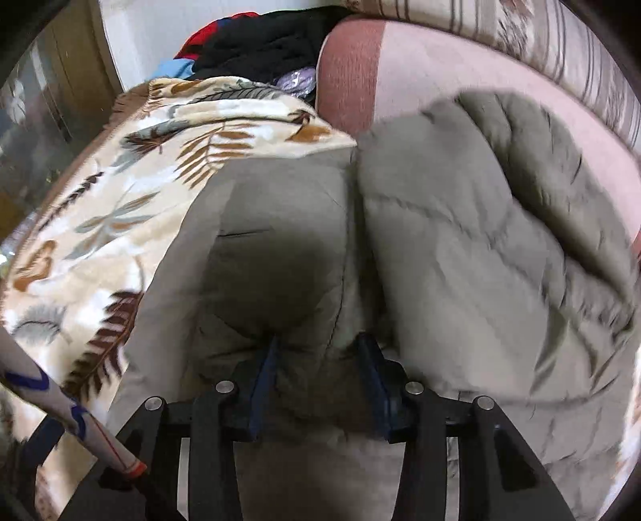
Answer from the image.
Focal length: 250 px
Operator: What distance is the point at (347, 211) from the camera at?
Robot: around 12.1 cm
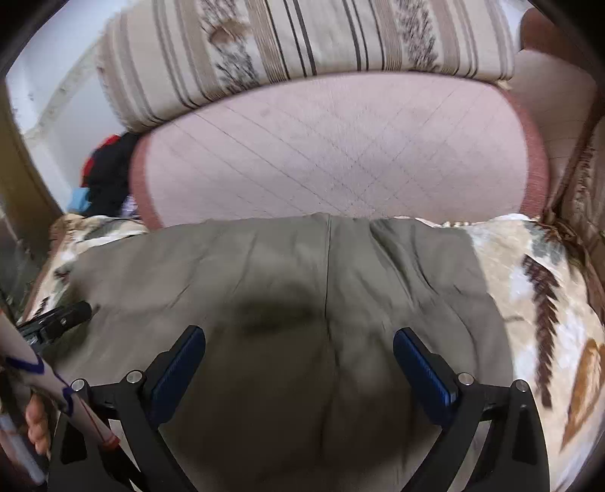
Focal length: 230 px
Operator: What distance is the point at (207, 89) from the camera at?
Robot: around 26.1 cm
